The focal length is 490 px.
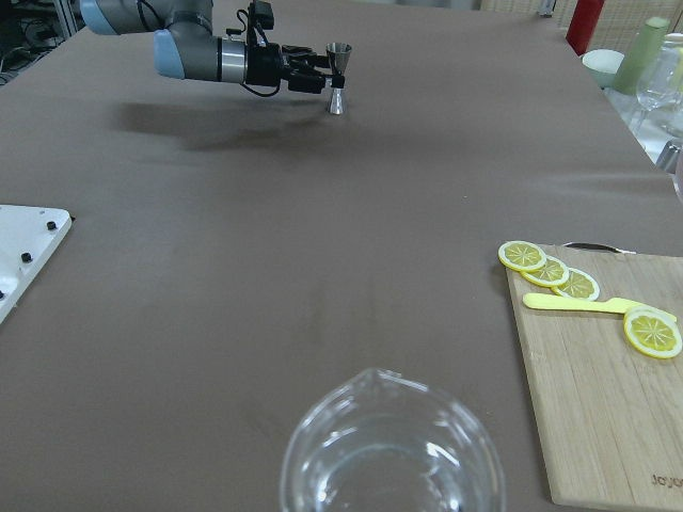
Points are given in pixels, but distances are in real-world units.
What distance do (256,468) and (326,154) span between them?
1.725ft

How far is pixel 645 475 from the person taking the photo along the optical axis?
43.0cm

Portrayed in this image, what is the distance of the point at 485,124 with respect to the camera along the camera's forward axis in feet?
3.027

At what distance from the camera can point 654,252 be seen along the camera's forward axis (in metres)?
0.673

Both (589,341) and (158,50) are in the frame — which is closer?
(589,341)

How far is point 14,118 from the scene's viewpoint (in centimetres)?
85.7

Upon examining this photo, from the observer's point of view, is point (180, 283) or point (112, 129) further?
point (112, 129)

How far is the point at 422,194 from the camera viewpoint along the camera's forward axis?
748 mm

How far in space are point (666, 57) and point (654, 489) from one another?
94.7 centimetres

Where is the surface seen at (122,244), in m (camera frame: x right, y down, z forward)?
(-0.284, -0.012, 0.636)

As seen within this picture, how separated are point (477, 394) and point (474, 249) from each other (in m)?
0.224

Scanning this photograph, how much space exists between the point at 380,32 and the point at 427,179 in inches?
25.88

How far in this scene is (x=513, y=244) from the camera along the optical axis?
0.639 meters

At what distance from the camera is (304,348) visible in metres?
0.532

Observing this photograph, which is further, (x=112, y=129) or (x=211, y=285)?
(x=112, y=129)

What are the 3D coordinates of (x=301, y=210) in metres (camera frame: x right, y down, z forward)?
(-0.059, -0.063, 0.706)

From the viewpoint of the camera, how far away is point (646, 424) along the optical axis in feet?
1.531
